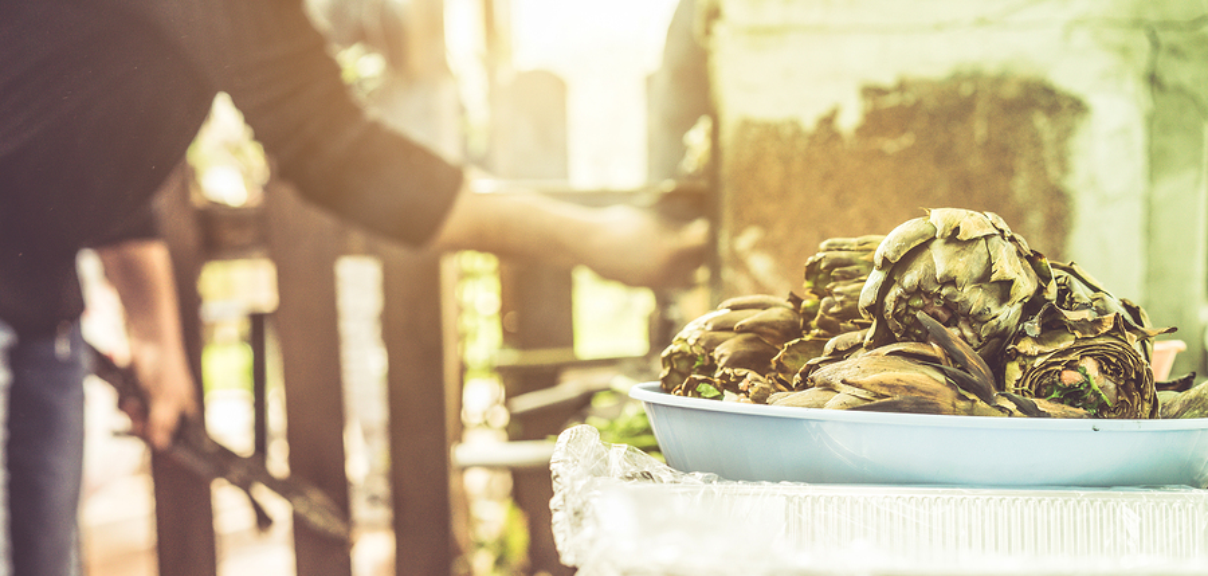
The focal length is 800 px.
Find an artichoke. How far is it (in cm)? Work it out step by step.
Pixel: (916, 381)
Edges: (771, 395), (1085, 414)
Size in pixels = √((1085 - 771)² + (414 - 395)²) = 315 px
True size ≈ 18.0 cm
Depth = focal length × true size / size in pixels = 800 × 18.0 / 315 = 45.7 cm
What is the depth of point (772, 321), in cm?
55.2
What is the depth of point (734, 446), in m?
0.470
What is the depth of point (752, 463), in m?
0.470
